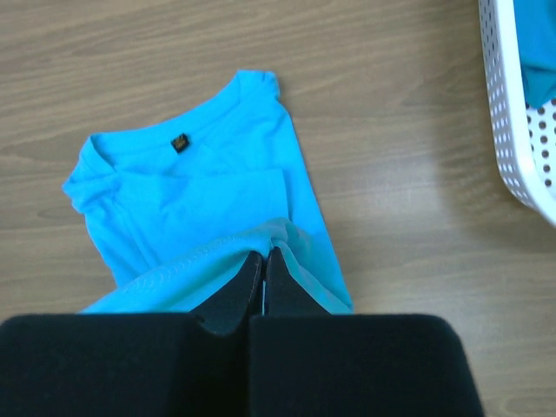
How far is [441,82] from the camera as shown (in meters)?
0.29

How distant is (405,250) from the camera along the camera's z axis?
300mm

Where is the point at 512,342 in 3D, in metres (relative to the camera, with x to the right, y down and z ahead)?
(0.196, 0.112, 0.285)

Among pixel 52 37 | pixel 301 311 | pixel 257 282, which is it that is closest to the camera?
pixel 301 311

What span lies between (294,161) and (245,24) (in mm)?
141

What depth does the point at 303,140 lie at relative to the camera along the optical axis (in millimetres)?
315

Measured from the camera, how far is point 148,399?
0.03 meters

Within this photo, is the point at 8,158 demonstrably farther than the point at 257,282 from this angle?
Yes

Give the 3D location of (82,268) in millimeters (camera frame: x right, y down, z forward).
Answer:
(-208, 61, 354)

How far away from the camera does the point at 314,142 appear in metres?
0.31

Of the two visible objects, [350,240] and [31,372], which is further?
[350,240]

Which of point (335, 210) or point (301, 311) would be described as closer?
point (301, 311)

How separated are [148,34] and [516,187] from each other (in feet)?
1.18

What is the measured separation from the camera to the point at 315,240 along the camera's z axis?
0.31 meters

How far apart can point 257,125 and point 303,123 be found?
4.2 centimetres

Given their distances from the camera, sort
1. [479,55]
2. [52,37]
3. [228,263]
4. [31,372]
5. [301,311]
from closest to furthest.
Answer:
[31,372] → [301,311] → [228,263] → [479,55] → [52,37]

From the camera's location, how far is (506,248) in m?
0.28

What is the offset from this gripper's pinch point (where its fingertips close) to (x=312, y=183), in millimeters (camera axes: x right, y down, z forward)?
(35, -44, 164)

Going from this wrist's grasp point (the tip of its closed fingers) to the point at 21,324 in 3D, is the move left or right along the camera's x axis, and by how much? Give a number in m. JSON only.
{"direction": "left", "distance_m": 0.020}

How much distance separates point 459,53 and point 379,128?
0.09 m

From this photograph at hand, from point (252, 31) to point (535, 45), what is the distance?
23.0cm

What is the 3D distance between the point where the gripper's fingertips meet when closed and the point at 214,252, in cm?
2.7

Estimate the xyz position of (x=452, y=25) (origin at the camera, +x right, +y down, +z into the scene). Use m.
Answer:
(0.149, -0.160, 0.293)

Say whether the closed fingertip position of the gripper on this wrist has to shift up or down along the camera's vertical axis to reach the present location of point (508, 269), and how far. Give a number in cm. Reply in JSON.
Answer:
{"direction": "down", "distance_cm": 3.1}

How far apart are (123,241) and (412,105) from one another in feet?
0.98

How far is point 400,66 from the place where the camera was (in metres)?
0.30

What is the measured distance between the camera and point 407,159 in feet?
0.98
